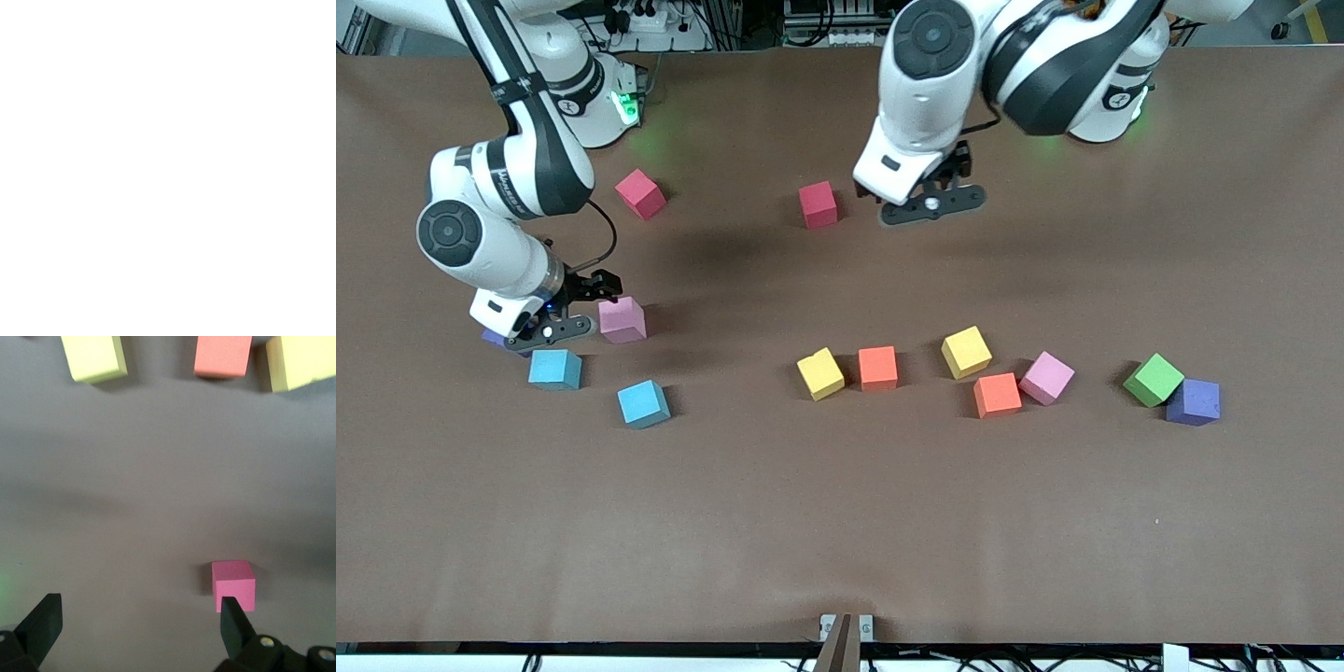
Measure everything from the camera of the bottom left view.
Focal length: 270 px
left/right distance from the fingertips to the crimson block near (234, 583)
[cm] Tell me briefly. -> 12.4 cm to the right, roughly.
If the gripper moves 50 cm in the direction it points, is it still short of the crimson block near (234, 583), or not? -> Nope.
